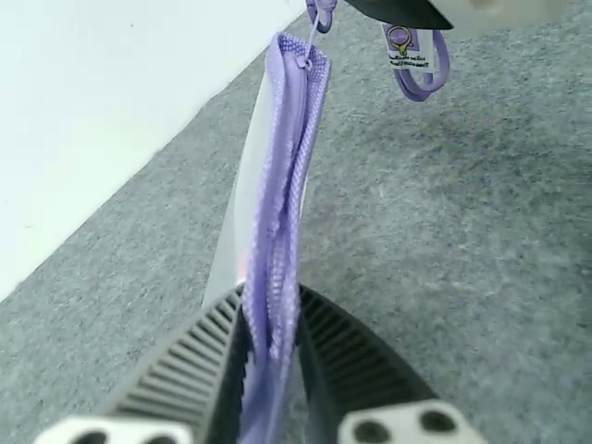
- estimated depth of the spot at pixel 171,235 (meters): 0.412
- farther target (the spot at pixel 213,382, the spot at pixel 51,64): spot at pixel 51,64
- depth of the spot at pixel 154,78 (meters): 0.502
